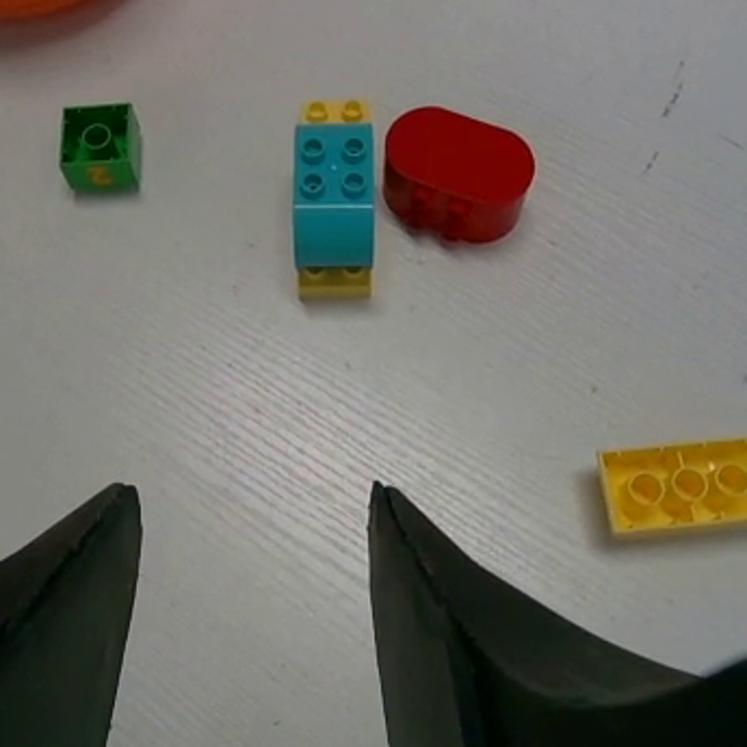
If this photo were flipped left-to-right, would the red rounded brick at pixel x=460, y=174 appear to the left or right of the green brick at pixel x=100, y=148? Format: JSON
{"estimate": "left"}
Taking x as the pixel column, increasing rightward, which object would argmax over x return: the red rounded brick at pixel x=460, y=174 or the green brick at pixel x=100, y=148? Format: JSON
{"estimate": "the red rounded brick"}
